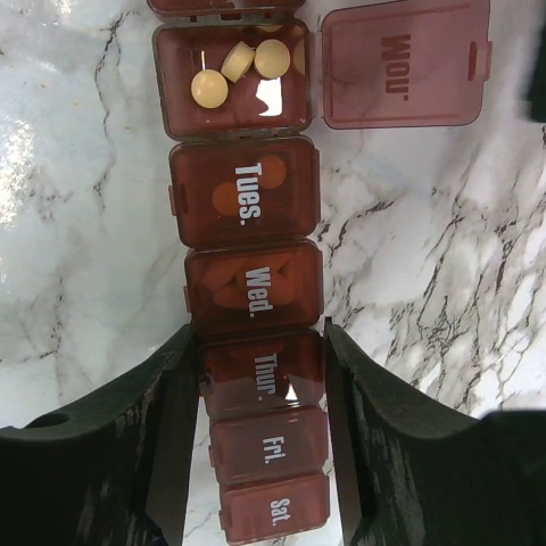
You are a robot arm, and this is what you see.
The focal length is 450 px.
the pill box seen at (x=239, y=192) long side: 4 centimetres
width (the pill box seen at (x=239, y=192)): 3 centimetres
